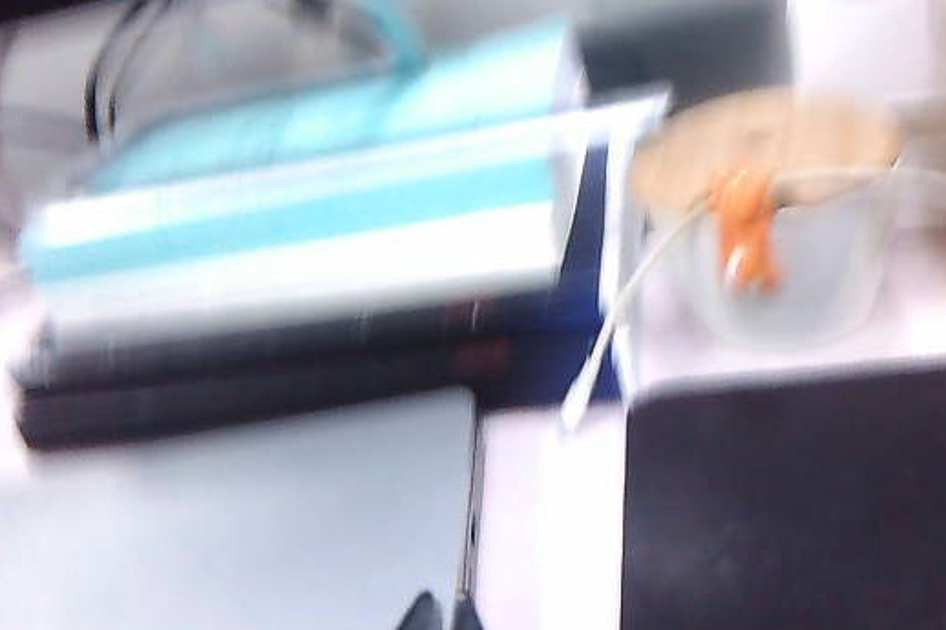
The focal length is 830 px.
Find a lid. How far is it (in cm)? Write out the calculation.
Pixel: (780, 130)
Endpoints: (631, 169), (890, 112)
Apparent size = sqrt((890 - 631)^2 + (169 - 112)^2) = 265 px
Real size ≈ 10.2 cm
Depth = focal length * real size / apparent size = 830 * 10.2 / 265 = 31.9 cm
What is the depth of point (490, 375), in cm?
34.3
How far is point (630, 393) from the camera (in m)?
0.336
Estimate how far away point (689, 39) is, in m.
0.529
